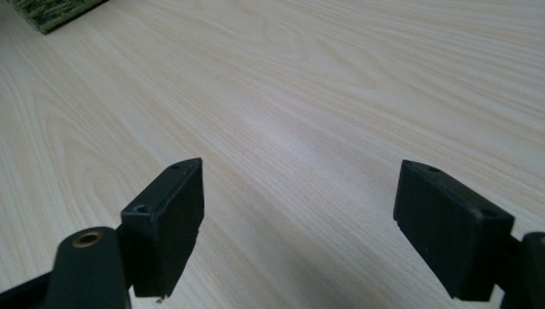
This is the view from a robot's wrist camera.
Prompt: Please identify which of the surface at (x=68, y=241) and the surface at (x=261, y=222) is nearest the camera.
Response: The surface at (x=68, y=241).

Prompt: what depth is the surface at (x=327, y=193) at
Response: 5.8in.

Prompt: I'd like to know which is nearer the camera: the surface at (x=86, y=133) or the surface at (x=138, y=277).
Response: The surface at (x=138, y=277).

Prompt: Give the depth of the surface at (x=181, y=104) relative to the camera.
Response: 8.1in.

Prompt: What is the depth value of the surface at (x=476, y=180)?
Response: 5.4in.

